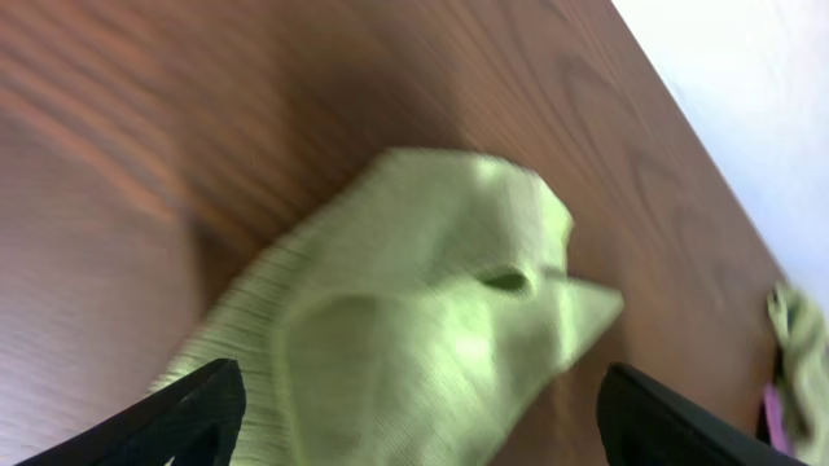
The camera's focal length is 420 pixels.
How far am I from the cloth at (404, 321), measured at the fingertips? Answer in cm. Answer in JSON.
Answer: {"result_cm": 13.9}
